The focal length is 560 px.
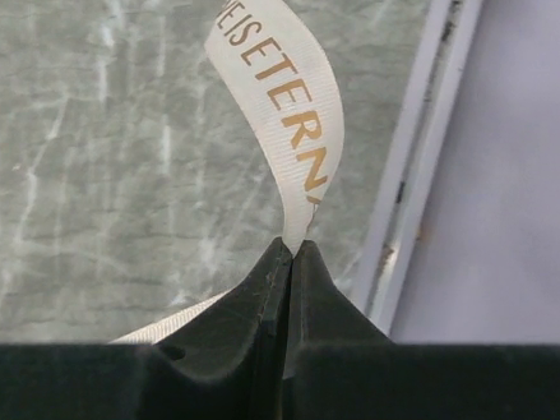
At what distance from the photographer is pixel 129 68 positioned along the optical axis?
0.25 m

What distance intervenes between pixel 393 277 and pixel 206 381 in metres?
0.29

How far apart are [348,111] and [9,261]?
0.564 ft

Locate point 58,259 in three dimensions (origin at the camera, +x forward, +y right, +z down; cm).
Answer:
(25.5, -9.9, 2.2)

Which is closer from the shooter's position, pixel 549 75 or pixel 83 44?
pixel 83 44

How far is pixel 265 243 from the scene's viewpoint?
10.98 inches

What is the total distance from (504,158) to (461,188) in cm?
3.6

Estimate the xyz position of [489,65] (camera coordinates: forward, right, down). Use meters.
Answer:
(0.313, 0.123, -0.084)

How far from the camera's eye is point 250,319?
90mm

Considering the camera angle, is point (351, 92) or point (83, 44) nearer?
point (83, 44)

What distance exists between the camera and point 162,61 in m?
0.25

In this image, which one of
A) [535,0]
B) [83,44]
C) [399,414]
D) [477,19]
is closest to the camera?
[399,414]

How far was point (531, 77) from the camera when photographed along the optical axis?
0.912ft

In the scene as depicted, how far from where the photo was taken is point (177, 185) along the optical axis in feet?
0.86

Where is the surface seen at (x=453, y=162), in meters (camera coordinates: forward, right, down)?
(0.324, 0.104, -0.028)

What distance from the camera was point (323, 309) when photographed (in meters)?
0.09

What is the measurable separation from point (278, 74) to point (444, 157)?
22.0 cm

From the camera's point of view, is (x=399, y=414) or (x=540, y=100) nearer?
(x=399, y=414)

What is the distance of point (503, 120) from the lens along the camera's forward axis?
11.52 inches

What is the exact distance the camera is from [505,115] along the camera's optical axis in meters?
0.29

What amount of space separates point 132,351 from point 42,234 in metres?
0.24

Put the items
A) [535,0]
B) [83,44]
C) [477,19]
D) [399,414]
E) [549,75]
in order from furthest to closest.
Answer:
[477,19] > [535,0] > [549,75] > [83,44] > [399,414]

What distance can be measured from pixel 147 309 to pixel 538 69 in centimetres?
22.9
